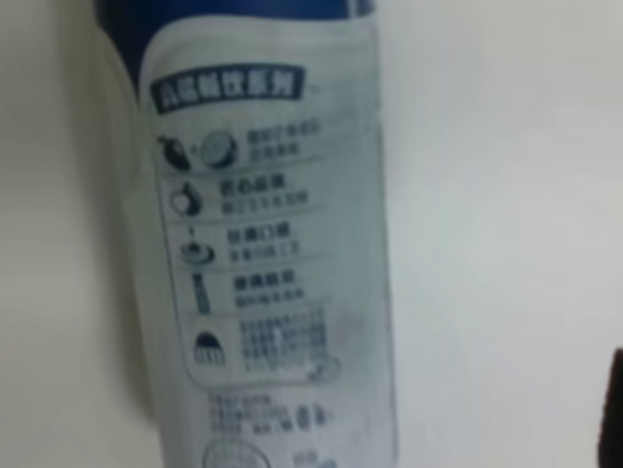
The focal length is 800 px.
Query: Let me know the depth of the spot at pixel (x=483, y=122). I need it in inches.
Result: 6.8 in.
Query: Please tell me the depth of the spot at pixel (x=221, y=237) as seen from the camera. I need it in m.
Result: 0.124 m.
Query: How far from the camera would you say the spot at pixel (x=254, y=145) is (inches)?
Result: 4.7 in.
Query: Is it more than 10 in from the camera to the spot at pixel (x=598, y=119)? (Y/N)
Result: N.
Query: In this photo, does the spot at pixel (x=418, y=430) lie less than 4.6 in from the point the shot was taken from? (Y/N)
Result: N.
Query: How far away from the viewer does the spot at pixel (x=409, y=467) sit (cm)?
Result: 19.9 cm.
